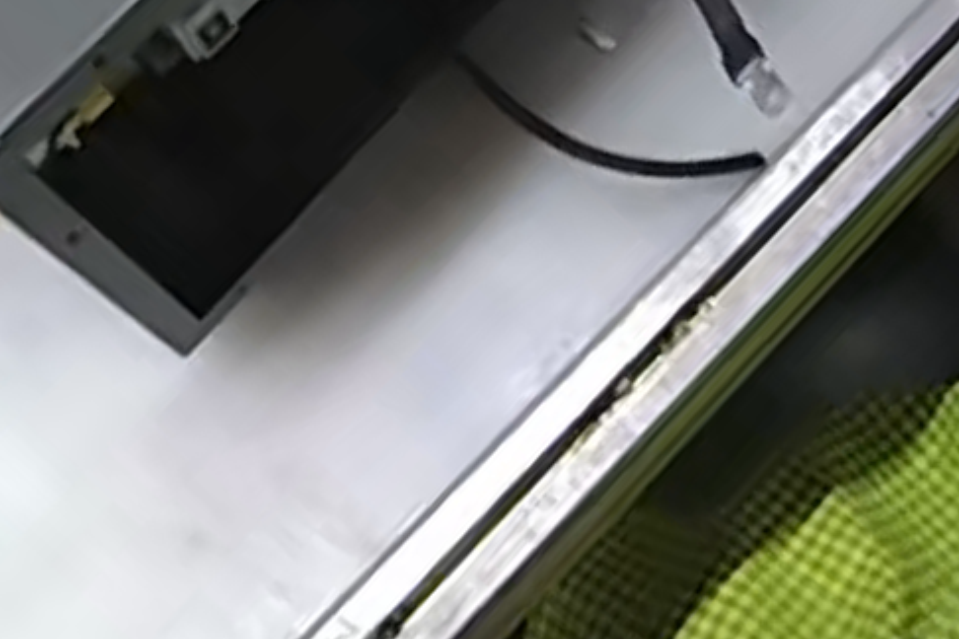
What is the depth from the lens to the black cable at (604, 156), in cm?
59.1
